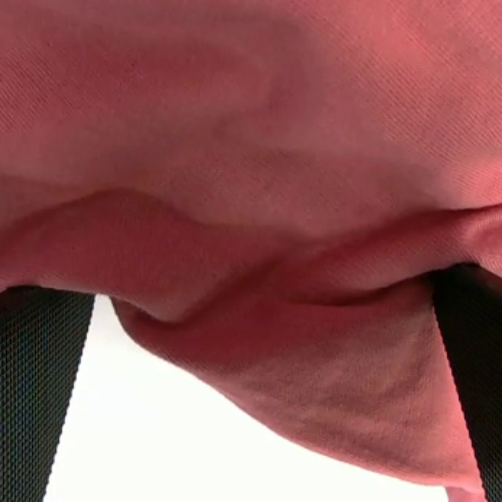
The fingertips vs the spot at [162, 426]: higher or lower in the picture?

higher

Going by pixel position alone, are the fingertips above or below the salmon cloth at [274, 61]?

below

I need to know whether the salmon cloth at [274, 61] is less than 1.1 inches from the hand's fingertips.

no

